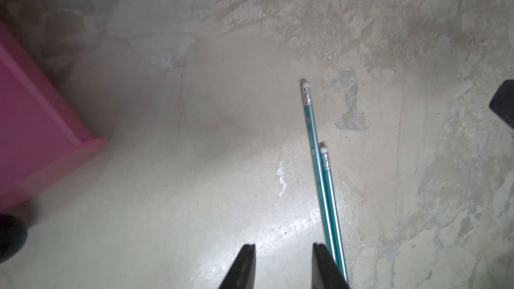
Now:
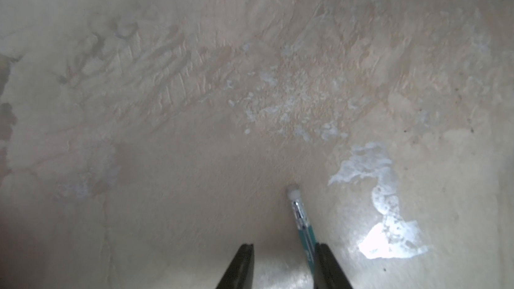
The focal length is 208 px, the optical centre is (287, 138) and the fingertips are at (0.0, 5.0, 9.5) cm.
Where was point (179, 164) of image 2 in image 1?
[238, 58]
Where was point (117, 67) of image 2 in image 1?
out of view
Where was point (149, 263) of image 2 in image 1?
[208, 118]
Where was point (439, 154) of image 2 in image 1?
[379, 80]
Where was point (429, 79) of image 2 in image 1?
[379, 41]
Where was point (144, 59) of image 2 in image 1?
out of view
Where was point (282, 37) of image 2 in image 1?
out of view
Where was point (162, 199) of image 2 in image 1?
[223, 78]
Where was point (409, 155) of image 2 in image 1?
[365, 78]
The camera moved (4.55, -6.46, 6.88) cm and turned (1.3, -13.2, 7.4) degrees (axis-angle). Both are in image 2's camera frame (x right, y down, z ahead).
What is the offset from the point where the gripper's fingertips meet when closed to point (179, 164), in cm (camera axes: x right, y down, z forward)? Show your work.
Same point in image 1: (238, 58)
Lens distortion: small
Corrected for the turn = (238, 58) rotated by (-1.3, 13.2, -7.4) degrees = (278, 69)
Shift in x = 278 - 179 = 99 px
Pixels from centre = 278 - 287 = -9 px
Depth = (focal length * move right - pixels from centre * move ahead) / shift = (208 * 4.55 - (-9) * 6.88) / 99 = (946.4 - (-61.92)) / 99 = 1008.32 / 99 = 10.2 cm
Right of the camera = (x - centre x) * depth / focal length = (179 - 287) * 10.2 / 208 = -5.3 cm
Down from the camera = (y - centre y) * depth / focal length = (164 - 138) * 10.2 / 208 = 1.3 cm
From the fingertips = (right, down, depth) - fingertips = (-5.3, 1.3, 10.2) - (0.0, 5.0, 9.5) = (-5.3, -3.7, 0.7) cm
If I closed now, would that point be between the fingertips? no
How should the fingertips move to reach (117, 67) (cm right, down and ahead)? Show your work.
Same point in image 1: out of view, so can't triangulate
Estimated depth ≈ 10.3 cm
Right of the camera ≈ -8.4 cm
Down from the camera ≈ -3.3 cm
From the fingertips = (right, down, depth) - fingertips = (-8.4, -3.3, 10.3) - (0.0, 5.0, 9.5) = (-8.4, -8.3, 0.8) cm
If I closed now, would that point be between the fingertips? no
